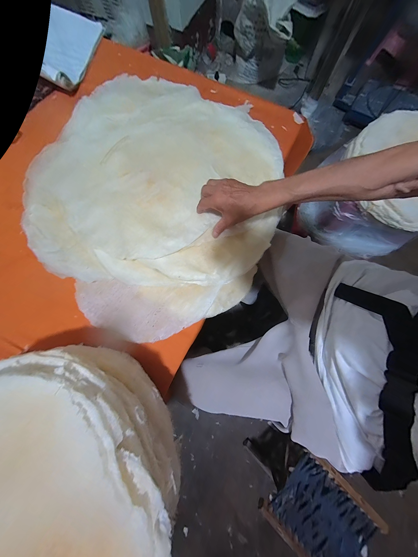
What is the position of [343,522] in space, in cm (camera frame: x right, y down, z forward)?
(39.6, 71.9, 53.5)

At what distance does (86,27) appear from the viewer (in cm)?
55.2

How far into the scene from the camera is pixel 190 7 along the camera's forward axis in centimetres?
100.9

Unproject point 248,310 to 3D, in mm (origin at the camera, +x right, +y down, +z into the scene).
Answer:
(206, 170, 956)

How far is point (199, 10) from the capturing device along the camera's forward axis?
3.486 ft

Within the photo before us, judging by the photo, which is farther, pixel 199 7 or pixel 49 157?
pixel 199 7

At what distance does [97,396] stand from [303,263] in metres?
0.47

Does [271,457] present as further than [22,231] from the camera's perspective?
Yes

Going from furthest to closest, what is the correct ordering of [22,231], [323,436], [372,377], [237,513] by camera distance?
[237,513] → [22,231] → [323,436] → [372,377]

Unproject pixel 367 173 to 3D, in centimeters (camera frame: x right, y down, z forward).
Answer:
(22.3, -14.7, 25.4)

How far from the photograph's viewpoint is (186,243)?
41.2cm

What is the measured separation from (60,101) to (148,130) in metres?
0.32

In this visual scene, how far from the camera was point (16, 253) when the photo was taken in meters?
0.44

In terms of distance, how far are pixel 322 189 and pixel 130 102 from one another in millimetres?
571

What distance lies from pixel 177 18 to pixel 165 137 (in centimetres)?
123.5

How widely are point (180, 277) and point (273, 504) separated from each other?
29.91 inches

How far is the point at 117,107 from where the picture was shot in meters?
0.50

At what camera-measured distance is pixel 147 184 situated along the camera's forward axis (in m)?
0.43

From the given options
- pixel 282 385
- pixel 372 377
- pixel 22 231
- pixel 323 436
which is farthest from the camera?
pixel 22 231

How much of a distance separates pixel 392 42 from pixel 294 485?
2406 millimetres

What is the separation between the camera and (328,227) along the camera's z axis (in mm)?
701

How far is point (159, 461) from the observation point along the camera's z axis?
0.830 ft

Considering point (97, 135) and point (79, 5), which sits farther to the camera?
point (79, 5)
